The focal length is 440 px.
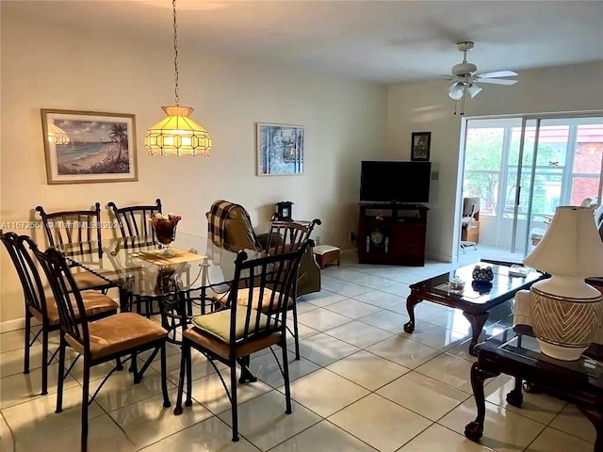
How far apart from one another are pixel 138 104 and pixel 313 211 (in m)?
2.65

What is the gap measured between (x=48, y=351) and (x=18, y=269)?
90cm

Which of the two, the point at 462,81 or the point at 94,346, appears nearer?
the point at 94,346

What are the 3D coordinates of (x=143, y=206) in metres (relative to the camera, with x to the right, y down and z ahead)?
(-1.51, -0.18, 4.23)

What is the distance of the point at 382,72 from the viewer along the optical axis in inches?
217

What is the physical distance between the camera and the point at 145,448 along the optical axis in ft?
7.25

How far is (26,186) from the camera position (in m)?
3.62

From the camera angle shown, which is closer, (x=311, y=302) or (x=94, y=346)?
(x=94, y=346)

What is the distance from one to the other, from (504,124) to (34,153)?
6319 millimetres

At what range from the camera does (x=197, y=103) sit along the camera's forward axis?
4.57 metres

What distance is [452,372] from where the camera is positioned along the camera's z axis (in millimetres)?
3076

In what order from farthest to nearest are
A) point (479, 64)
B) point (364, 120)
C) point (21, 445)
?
point (364, 120) > point (479, 64) > point (21, 445)

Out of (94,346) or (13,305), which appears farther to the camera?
(13,305)

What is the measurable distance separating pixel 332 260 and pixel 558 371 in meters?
3.74

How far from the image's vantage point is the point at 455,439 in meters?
2.35

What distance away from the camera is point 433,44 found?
4.11m

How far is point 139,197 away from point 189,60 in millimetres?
1468

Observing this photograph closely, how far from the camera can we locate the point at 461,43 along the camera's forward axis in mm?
4004

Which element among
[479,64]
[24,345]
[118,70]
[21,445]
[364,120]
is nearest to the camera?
[21,445]

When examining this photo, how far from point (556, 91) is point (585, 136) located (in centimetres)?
88

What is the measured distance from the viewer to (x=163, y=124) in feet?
9.24

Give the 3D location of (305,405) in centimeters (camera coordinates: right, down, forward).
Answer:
(3, 107, 263)

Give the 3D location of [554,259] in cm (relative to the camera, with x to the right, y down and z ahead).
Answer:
(120, 16, 209)
